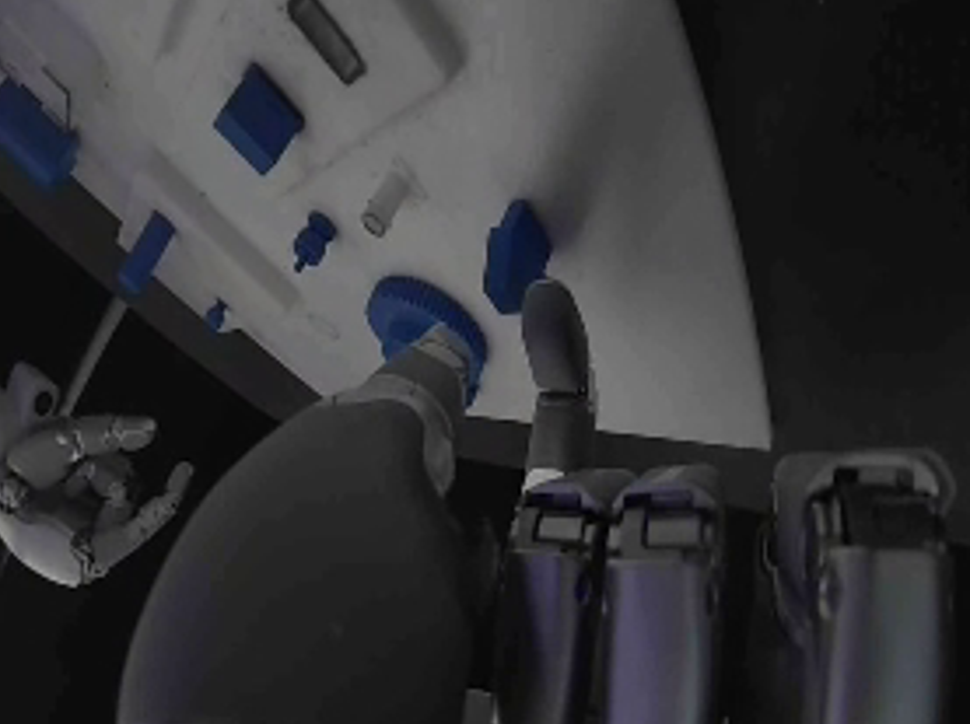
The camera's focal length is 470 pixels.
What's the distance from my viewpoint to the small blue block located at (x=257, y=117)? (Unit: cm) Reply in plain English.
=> The distance from the camera to the small blue block located at (x=257, y=117) is 12.1 cm.
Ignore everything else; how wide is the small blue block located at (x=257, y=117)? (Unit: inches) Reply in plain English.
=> The physical width of the small blue block located at (x=257, y=117) comes out to 0.8 in.
